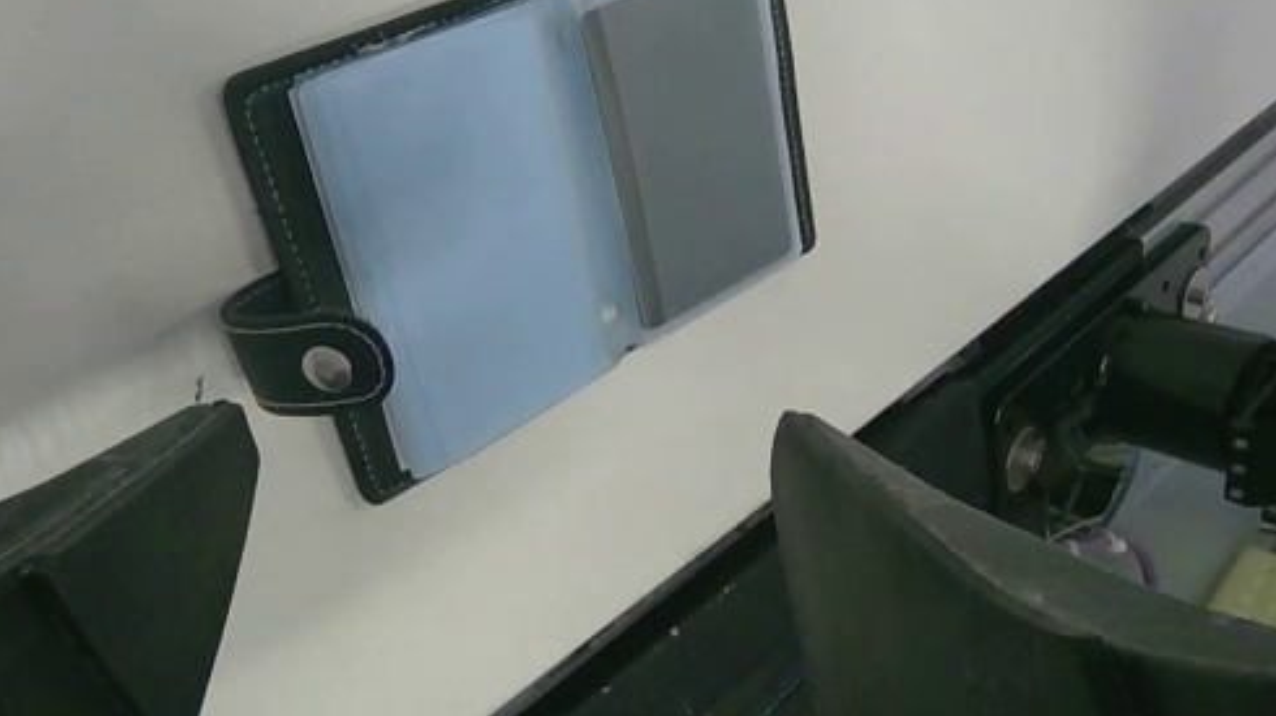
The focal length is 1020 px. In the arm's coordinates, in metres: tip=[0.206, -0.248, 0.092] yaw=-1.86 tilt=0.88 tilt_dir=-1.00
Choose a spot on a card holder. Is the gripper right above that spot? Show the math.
Card holder: pixel (519, 178)
Spot straight below the gripper: (366, 350)
Offset right in the picture: about 0.056 m
Offset up in the picture: about 0.023 m
Picture right, in the arm's axes = (cos(yaw), sin(yaw)) = (cos(-1.86), sin(-1.86)) = (-0.285, -0.958)
Picture up, in the arm's axes = (-sin(yaw), cos(yaw)) = (0.958, -0.285)
Move = offset right * picture right + offset up * picture up = 0.056 * (-0.285, -0.958) + 0.023 * (0.958, -0.285) = (0.006, -0.060) m
Target = tip + move = (0.206, -0.248) + (0.006, -0.060) = (0.212, -0.308) m
Length of the move = sqrt(0.006^2 + (-0.060)^2) = 0.060 m
Lined up (within 0.02 m)? 0.060 >= 0.02, so no
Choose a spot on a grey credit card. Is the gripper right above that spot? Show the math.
Grey credit card: pixel (680, 61)
Spot straight below the gripper: (366, 350)
Offset right in the picture: about 0.106 m
Offset up in the picture: about 0.048 m
Picture right, in the arm's axes = (cos(yaw), sin(yaw)) = (cos(-1.86), sin(-1.86)) = (-0.285, -0.958)
Picture up, in the arm's axes = (-sin(yaw), cos(yaw)) = (0.958, -0.285)
Move = offset right * picture right + offset up * picture up = 0.106 * (-0.285, -0.958) + 0.048 * (0.958, -0.285) = (0.016, -0.115) m
Target = tip + move = (0.206, -0.248) + (0.016, -0.115) = (0.222, -0.363) m
Length of the move = sqrt(0.016^2 + (-0.115)^2) = 0.116 m
Lined up (within 0.02 m)? 0.116 >= 0.02, so no
